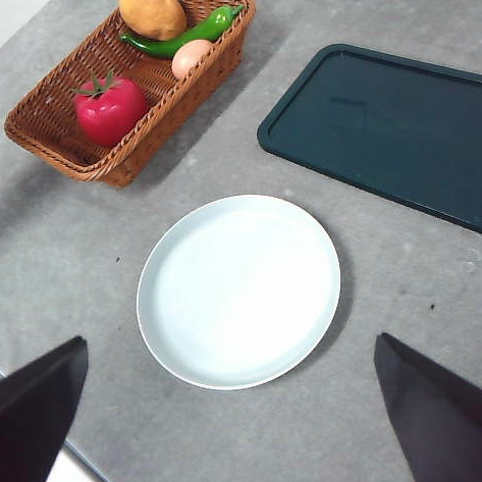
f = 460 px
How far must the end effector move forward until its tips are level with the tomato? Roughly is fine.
0.41 metres

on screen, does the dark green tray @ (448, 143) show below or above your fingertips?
Above

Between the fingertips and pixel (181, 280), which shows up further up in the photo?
Pixel (181, 280)

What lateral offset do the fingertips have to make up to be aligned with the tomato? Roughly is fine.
0.13 metres to the left

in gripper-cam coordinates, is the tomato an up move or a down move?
Up

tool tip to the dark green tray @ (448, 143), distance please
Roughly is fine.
0.39 metres

